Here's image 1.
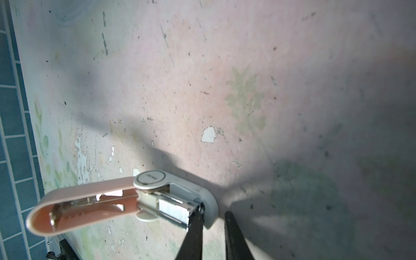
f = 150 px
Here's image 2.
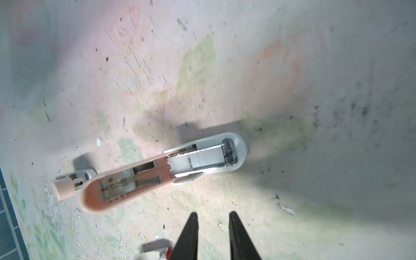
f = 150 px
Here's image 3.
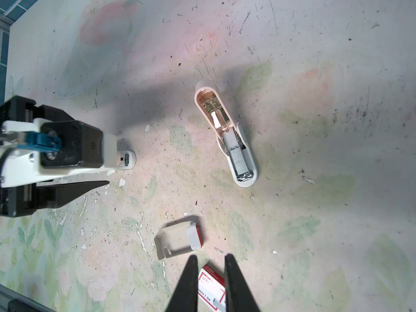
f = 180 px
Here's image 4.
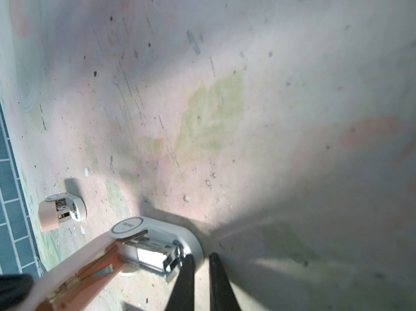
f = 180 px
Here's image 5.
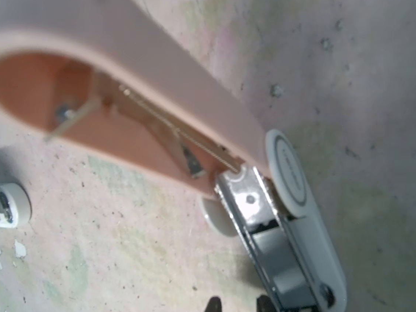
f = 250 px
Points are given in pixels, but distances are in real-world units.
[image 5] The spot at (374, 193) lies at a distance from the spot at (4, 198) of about twenty-one centimetres.
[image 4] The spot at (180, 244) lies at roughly ten centimetres from the camera.
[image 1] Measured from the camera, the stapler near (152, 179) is ten centimetres away.
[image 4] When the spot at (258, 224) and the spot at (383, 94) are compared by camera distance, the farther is the spot at (258, 224).
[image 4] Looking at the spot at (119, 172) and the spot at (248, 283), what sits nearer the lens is the spot at (248, 283).
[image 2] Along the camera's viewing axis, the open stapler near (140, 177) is eleven centimetres out.
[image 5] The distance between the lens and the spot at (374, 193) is seven centimetres.
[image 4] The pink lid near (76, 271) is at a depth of nine centimetres.
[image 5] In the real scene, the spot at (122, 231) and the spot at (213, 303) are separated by seven centimetres, point to point.
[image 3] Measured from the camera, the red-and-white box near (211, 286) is nineteen centimetres away.
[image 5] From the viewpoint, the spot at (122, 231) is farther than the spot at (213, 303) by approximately five centimetres.
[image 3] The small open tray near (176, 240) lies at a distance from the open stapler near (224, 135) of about fourteen centimetres.
